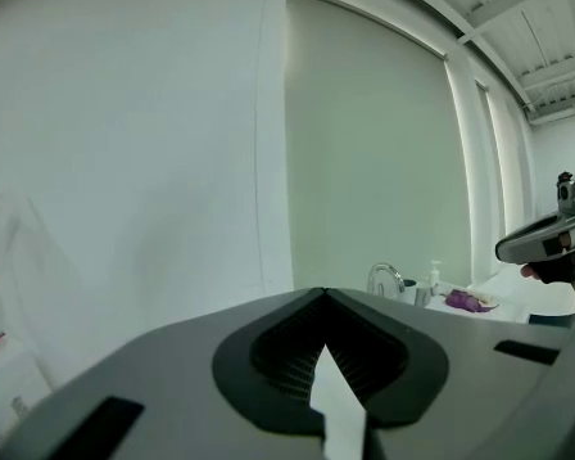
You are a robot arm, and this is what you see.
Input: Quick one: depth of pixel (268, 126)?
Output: 571 mm
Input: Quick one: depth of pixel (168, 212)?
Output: 535 mm
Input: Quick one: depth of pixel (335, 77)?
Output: 719 mm
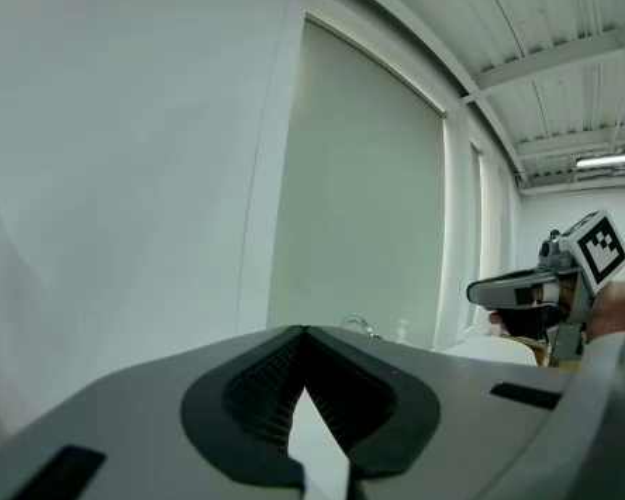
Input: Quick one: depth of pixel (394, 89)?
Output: 1110 mm
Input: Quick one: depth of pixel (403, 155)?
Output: 1162 mm
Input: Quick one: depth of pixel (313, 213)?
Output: 866 mm
